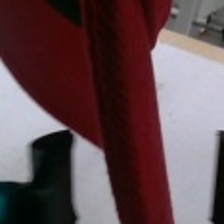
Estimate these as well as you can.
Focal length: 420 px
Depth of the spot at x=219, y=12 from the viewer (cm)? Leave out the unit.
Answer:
265.6
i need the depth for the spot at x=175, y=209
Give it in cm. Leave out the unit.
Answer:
28.7
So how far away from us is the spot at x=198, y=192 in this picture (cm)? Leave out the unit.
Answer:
30.6
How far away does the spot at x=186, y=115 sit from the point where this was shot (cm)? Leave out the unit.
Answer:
40.4
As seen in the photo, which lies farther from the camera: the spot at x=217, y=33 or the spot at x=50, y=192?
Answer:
spot at x=217, y=33
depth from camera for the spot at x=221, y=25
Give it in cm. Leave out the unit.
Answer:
266.6
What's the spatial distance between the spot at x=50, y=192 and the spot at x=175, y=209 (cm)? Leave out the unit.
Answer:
22.3
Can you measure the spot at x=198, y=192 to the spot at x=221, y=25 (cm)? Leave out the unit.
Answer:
251.1
